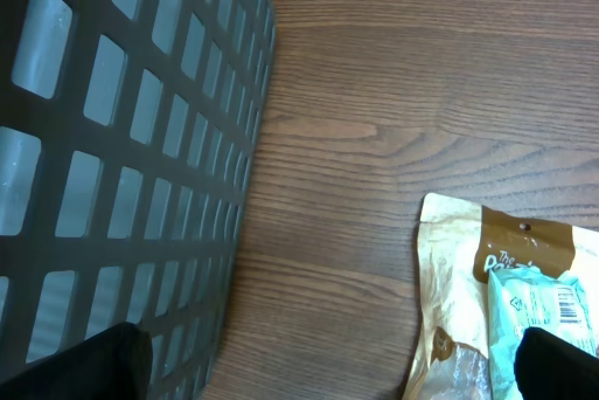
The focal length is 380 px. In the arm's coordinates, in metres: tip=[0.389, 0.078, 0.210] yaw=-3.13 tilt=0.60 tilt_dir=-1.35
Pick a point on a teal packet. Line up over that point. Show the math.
Teal packet: pixel (536, 300)
Spot straight below the gripper: (361, 286)
Gap right in the image ≈ 0.116 m
Gap up in the image ≈ -0.003 m
Image right, in the arm's axes = (cos(yaw), sin(yaw)) = (cos(-3.13), sin(-3.13)) = (-1.000, -0.012)
Image up, in the arm's axes = (-sin(yaw), cos(yaw)) = (0.012, -1.000)
Move = gap right × image right + gap up × image up = 0.116 × (-1.000, -0.012) + (-0.003) × (0.012, -1.000) = (-0.116, 0.002) m
Goal = tip + move = (0.389, 0.078) + (-0.116, 0.002) = (0.273, 0.080) m
Length of the move = √((-0.116)² + 0.002²) = 0.116 m
Lined up already (within 0.02 m)? 0.116 ≥ 0.02, so no
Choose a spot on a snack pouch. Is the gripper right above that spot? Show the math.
Snack pouch: pixel (476, 240)
Spot straight below the gripper: (361, 286)
Gap right in the image ≈ 0.083 m
Gap up in the image ≈ 0.036 m
Image right, in the arm's axes = (cos(yaw), sin(yaw)) = (cos(-3.13), sin(-3.13)) = (-1.000, -0.012)
Image up, in the arm's axes = (-sin(yaw), cos(yaw)) = (0.012, -1.000)
Move = gap right × image right + gap up × image up = 0.083 × (-1.000, -0.012) + 0.036 × (0.012, -1.000) = (-0.083, -0.037) m
Goal = tip + move = (0.389, 0.078) + (-0.083, -0.037) = (0.306, 0.041) m
Length of the move = √((-0.083)² + (-0.037)²) = 0.091 m
Lined up (within 0.02 m)? 0.091 ≥ 0.02, so no
